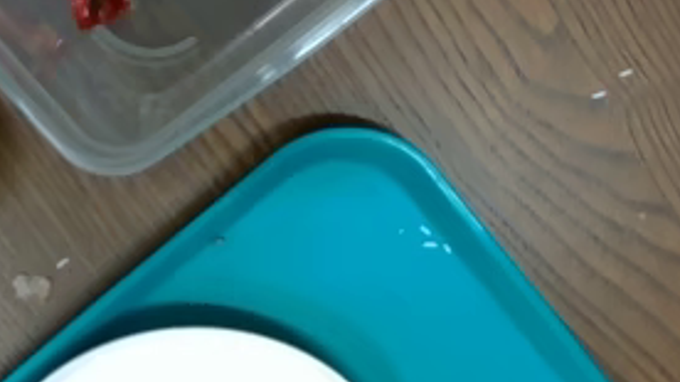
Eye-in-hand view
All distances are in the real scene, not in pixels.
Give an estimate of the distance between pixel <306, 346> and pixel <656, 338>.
0.167 meters
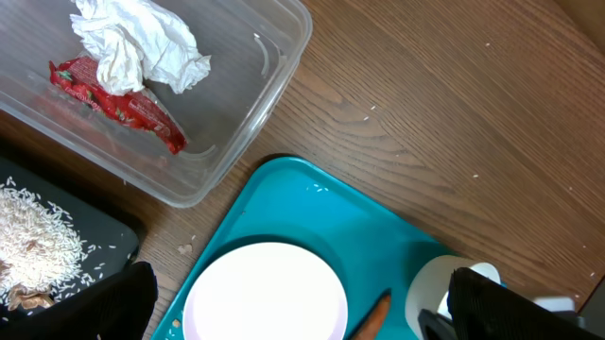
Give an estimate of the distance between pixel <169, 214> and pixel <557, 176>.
0.495 meters
